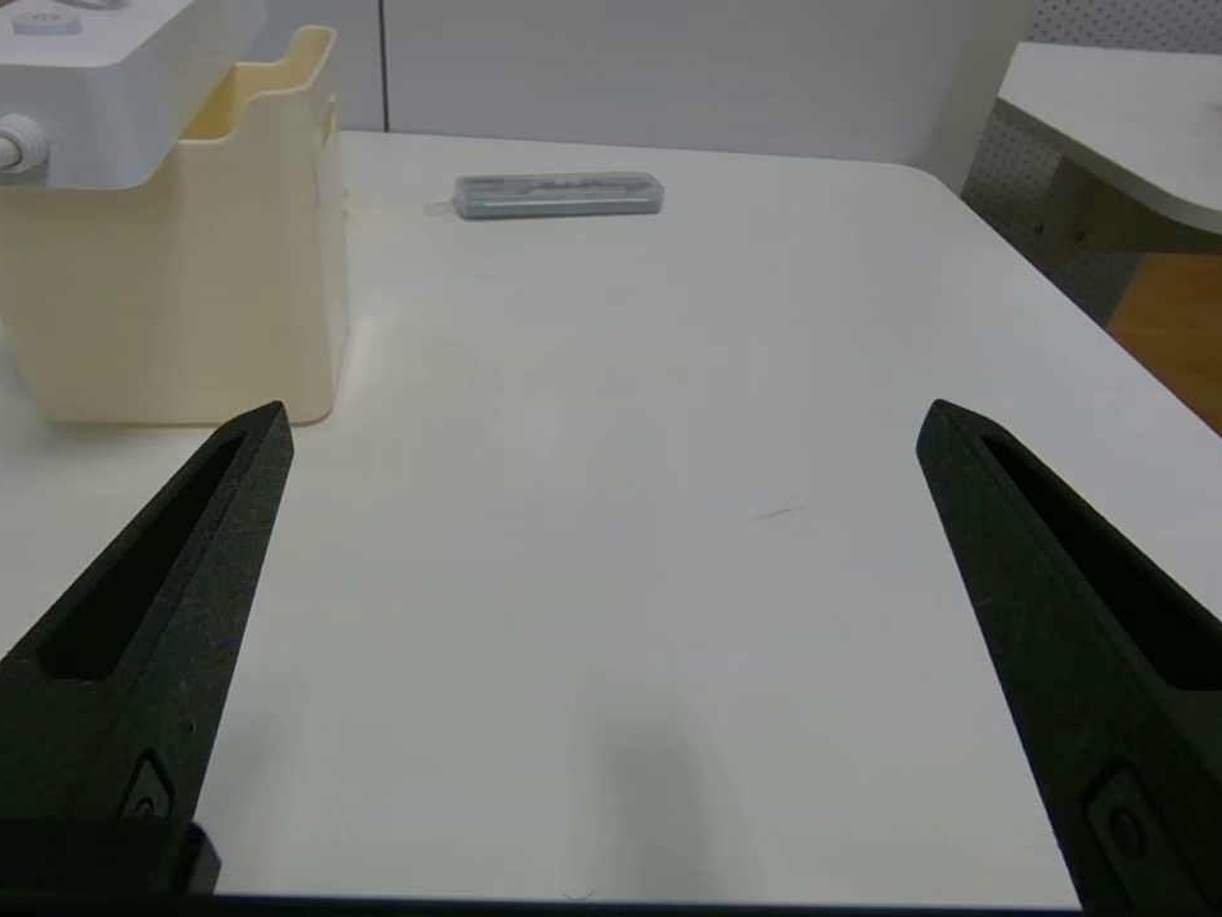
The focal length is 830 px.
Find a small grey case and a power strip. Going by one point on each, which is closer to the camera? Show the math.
Small grey case: pixel (578, 192), depth ≈ 50.0 cm
Power strip: pixel (108, 68), depth ≈ 19.6 cm
Compare the depths: 19.6 < 50.0
Closer: power strip
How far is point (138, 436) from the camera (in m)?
0.313
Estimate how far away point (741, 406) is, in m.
0.355
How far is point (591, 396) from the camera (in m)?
0.354
